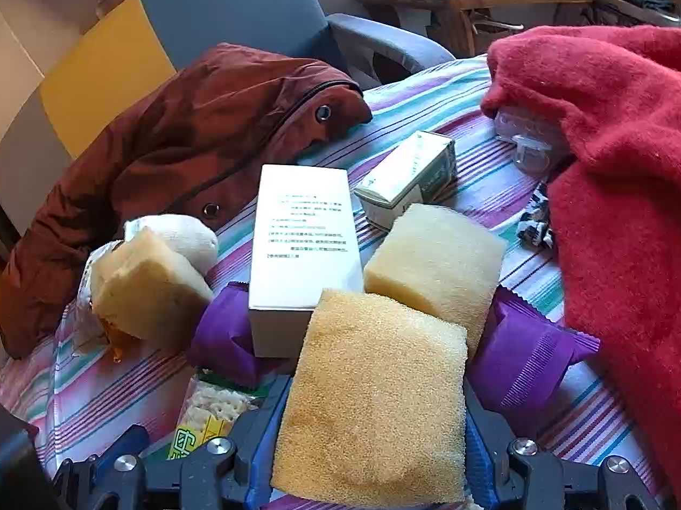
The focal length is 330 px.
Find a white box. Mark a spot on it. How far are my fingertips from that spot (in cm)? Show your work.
Where the fingertips would meet: at (373, 386), depth ≈ 12.9 cm
White box: at (302, 252), depth ≈ 14.8 cm
Forward = object depth - fingertip depth = 14.8 - 12.9 = 1.9 cm
Right of the fingertips ≈ -3.2 cm
Down from the fingertips ≈ -5.6 cm
Total distance = √(forward² + right² + down²) = √(1.9² + (-3.2)² + (-5.6)²) = 6.7 cm
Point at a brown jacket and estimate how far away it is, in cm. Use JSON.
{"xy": [183, 154], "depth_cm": 24.8}
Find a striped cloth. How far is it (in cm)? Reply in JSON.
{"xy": [102, 391], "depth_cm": 21.1}
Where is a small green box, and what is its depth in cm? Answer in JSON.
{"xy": [406, 176], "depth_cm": 19.2}
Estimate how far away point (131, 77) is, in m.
0.505
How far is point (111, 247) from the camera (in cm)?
21.7
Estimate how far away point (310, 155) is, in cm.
27.6
